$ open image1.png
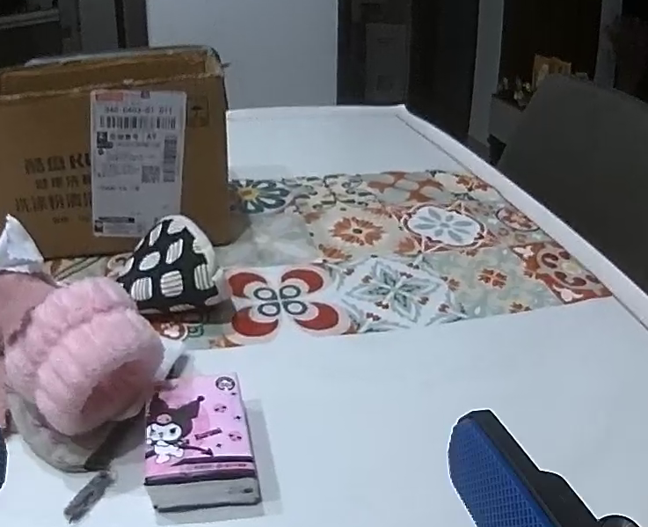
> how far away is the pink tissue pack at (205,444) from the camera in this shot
Approximately 24.4 cm
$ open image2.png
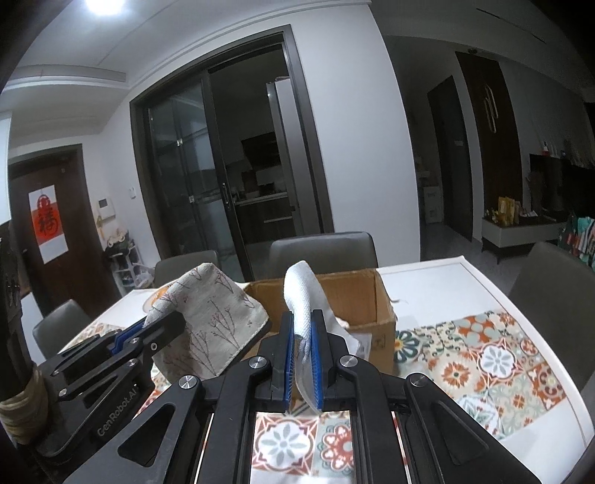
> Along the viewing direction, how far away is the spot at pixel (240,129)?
Approximately 319.2 cm
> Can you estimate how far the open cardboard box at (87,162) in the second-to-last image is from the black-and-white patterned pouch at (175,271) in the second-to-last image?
Approximately 12.7 cm
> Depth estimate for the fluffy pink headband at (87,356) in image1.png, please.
Approximately 22.8 cm
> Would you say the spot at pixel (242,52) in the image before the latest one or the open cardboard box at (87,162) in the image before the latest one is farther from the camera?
The spot at pixel (242,52) in the image before the latest one
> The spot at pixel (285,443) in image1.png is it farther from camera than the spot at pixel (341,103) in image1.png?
No
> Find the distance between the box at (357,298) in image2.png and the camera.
Approximately 38.7 cm
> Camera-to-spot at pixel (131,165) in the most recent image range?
Approximately 152.6 cm
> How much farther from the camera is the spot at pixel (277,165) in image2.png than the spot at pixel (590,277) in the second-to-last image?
298.4 cm
